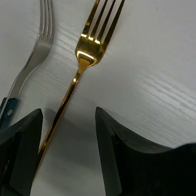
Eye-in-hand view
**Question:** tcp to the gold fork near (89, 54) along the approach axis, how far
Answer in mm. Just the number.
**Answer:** 32

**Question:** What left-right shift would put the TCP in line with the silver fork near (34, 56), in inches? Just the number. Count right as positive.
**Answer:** -1.1

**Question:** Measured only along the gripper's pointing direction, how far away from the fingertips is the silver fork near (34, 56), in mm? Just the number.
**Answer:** 31

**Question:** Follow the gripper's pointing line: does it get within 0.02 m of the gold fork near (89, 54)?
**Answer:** no

